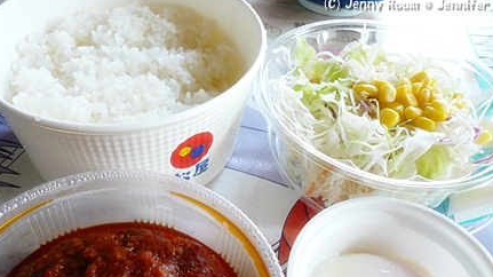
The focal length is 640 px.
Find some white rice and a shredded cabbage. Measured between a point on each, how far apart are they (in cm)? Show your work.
White rice: at (124, 66), depth ~ 31.8 cm
Shredded cabbage: at (360, 124), depth ~ 30.8 cm
Difference in the image plane ~ 11.8 cm
Depth difference = 31.8 - 30.8 = 1.0 cm
Straight-line distance = sqrt(difference in the image plane**2 + depth difference**2) = sqrt(11.8**2 + 1.0**2) = 11.8 cm
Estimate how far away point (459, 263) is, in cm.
26.6
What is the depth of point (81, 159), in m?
0.28
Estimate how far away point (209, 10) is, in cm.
34.4
